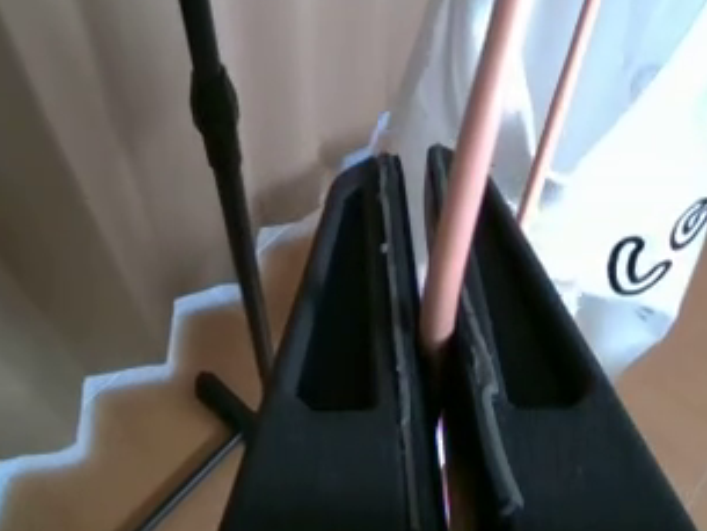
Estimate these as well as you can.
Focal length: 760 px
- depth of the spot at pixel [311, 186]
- 4.3 ft
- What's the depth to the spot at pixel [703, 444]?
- 3.9 ft
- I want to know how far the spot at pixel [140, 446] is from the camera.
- 4.1 ft
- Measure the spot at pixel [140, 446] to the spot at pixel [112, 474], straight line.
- 0.2 ft
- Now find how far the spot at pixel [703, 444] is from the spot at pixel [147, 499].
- 2.8 ft
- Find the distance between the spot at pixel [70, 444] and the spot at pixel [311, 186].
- 1.9 ft
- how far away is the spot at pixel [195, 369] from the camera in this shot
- 4.4 ft
